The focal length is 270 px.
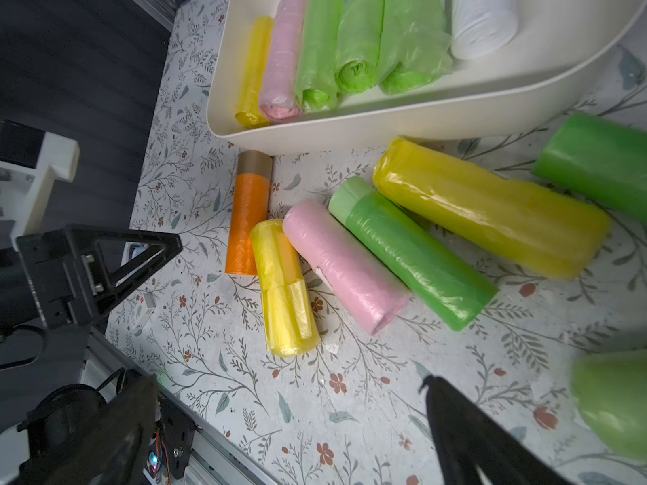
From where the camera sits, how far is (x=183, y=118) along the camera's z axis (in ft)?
1.631

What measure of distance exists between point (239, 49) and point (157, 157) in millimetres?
298

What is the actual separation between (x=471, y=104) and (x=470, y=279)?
0.361ft

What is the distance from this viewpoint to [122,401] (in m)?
0.074

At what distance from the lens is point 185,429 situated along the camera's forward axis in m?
0.356

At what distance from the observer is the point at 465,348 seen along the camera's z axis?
0.767 ft

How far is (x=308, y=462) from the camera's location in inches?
10.97

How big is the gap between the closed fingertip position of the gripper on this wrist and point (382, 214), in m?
0.172

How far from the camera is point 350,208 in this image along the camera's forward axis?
25.4cm

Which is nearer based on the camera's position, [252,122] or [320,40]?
[320,40]

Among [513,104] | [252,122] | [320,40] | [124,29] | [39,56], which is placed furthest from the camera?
[124,29]

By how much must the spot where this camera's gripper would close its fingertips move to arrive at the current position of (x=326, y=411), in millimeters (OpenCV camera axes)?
(11, 109, 183)

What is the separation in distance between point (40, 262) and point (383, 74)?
0.997ft

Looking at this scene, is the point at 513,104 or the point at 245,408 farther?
the point at 245,408

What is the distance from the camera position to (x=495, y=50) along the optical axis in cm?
24.7

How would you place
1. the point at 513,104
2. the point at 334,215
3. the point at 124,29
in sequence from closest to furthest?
the point at 513,104 < the point at 334,215 < the point at 124,29

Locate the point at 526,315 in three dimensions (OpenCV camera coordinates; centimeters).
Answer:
(14.8, 5.0, 22.0)

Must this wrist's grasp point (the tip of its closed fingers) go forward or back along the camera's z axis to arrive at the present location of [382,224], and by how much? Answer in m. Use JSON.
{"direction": "forward", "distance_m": 0.143}

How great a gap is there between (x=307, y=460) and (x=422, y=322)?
177 millimetres

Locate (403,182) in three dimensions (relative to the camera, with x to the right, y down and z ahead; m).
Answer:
(0.063, -0.046, 0.228)

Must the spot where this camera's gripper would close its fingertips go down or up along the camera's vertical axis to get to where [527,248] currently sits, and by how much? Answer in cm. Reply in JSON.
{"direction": "up", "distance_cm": 4.6}

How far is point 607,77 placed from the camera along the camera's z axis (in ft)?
0.723

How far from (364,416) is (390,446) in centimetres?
2.8

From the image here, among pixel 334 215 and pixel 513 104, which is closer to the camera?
pixel 513 104

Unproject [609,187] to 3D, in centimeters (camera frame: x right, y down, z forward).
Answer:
(17.1, -3.1, 18.6)

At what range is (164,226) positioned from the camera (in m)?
0.472

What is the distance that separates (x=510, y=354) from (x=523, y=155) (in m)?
0.145
